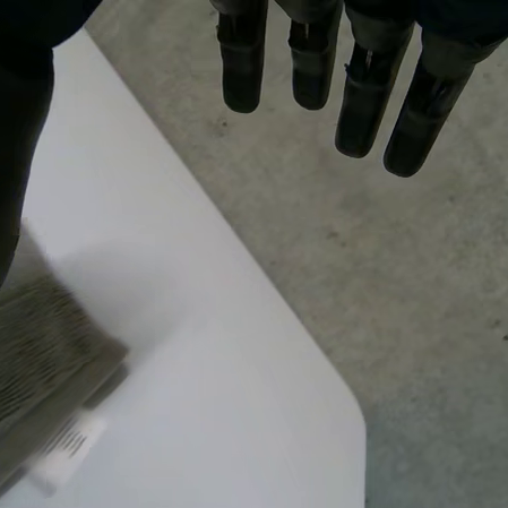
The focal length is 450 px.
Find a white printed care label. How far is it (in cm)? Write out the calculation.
Pixel: (54, 463)
Edges: (54, 436), (81, 463)
Apparent span = √((81 − 54)² + (463 − 436)²) = 38 px
Real span ≈ 2.0 cm
Distance from the camera = focal length × real span ÷ apparent span = 450 × 2.0 ÷ 38 = 23.7 cm
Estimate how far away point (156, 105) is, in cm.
60.4
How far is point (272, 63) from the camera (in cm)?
54.5
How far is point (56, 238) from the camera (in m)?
0.322
